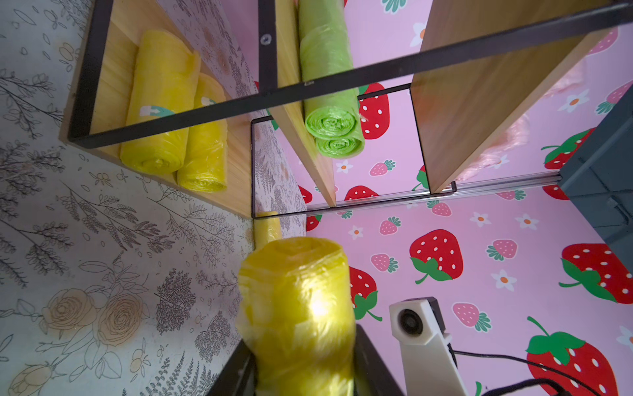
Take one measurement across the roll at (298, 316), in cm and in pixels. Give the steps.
Physical size ≈ 4.1 cm
Endpoints: (238, 316), (354, 316)
Size in the image = 354 - 238 = 116 px
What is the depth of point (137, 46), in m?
0.229
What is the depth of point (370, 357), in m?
0.074
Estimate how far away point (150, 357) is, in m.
0.210
